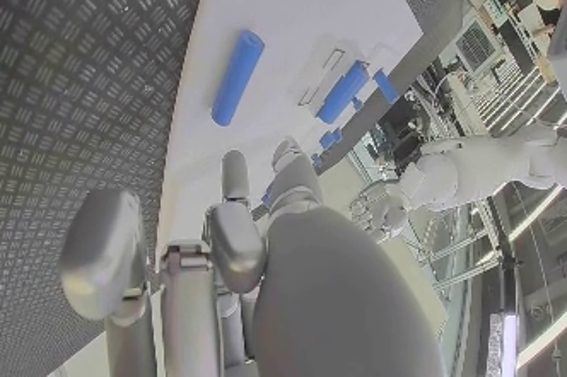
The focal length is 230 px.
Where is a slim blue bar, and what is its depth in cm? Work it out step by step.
Location: (236, 75)
Edge pixels: (215, 121), (255, 34)
Size in pixels = sqrt((255 - 215)^2 + (121 - 34)^2) = 96 px
True size ≈ 4.9 cm
Distance = focal length * true size / size in pixels = 230 * 4.9 / 96 = 11.7 cm
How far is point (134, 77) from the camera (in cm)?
8.9
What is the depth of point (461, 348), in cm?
172.5
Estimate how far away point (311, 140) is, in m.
0.338
